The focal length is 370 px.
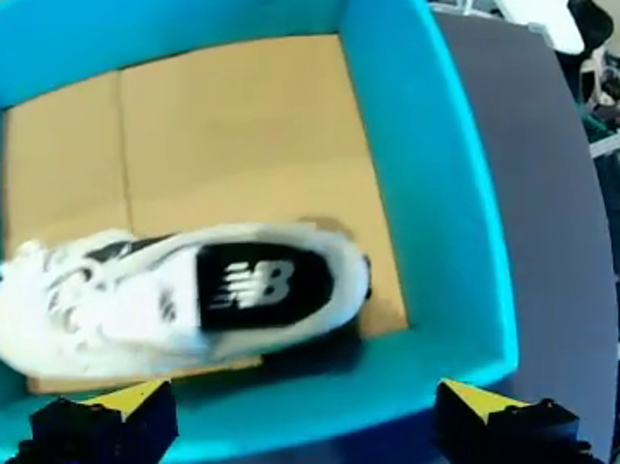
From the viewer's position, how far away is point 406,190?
25.4 centimetres

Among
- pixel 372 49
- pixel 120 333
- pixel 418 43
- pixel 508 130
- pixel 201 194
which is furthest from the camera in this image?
pixel 508 130

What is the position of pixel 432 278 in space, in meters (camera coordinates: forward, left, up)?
(0.239, -0.084, -0.031)

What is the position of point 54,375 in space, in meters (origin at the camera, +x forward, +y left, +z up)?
(0.196, 0.181, -0.099)

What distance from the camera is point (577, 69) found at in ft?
3.656

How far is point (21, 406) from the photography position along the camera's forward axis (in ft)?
0.668

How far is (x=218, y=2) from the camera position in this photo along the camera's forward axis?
23.9cm

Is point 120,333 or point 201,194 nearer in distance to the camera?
point 120,333

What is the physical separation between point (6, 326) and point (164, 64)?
25.6 cm

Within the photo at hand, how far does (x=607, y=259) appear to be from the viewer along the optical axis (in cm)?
34.7

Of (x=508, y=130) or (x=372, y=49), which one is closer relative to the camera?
(x=372, y=49)

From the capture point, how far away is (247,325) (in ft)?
0.664

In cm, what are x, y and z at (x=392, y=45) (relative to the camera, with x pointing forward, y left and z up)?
(22.1, -5.6, 12.8)

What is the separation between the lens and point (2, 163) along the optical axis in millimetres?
255

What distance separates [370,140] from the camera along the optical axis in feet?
0.985

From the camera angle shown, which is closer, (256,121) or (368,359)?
(368,359)

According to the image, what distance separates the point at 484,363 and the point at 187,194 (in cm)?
24.4

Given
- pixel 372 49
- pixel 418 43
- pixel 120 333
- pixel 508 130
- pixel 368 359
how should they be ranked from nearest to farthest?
pixel 120 333
pixel 418 43
pixel 368 359
pixel 372 49
pixel 508 130

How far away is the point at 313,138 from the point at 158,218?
0.473 feet

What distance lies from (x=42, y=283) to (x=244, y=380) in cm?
15.2

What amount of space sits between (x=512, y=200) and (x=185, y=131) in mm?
318

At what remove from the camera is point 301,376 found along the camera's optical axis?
8.86 inches
